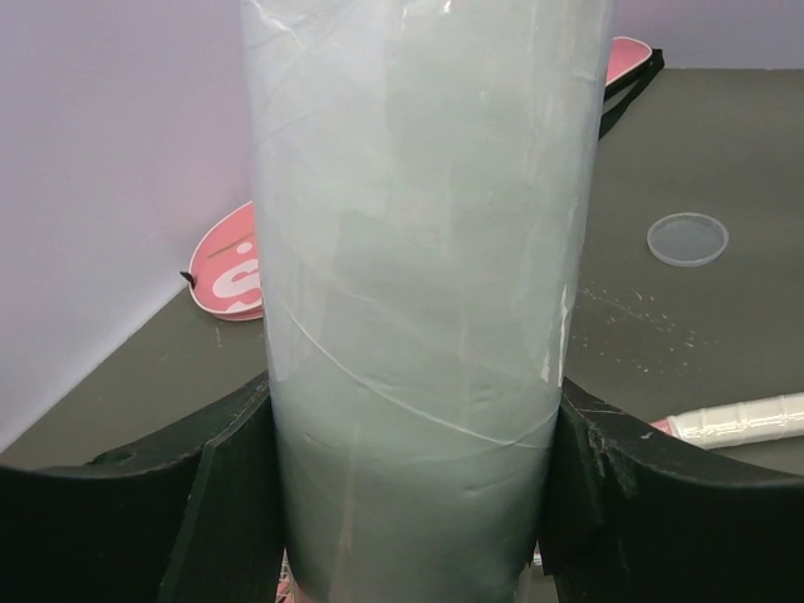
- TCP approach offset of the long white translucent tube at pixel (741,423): 6.5 cm
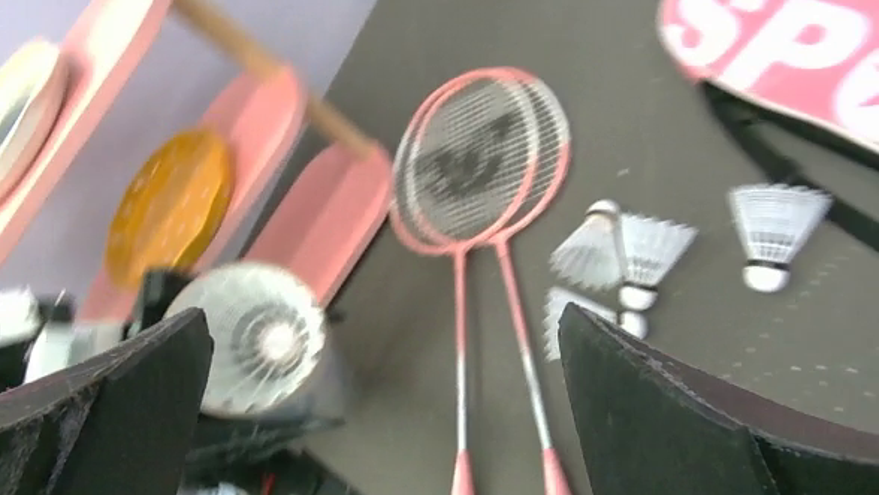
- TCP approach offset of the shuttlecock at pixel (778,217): 21.1 cm
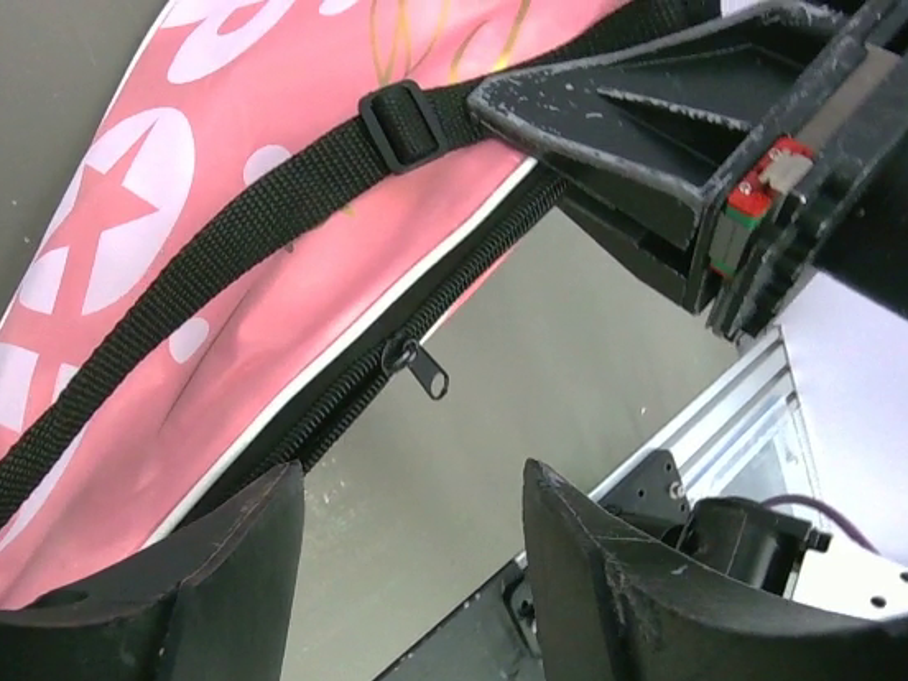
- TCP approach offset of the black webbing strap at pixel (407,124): 8.6 cm
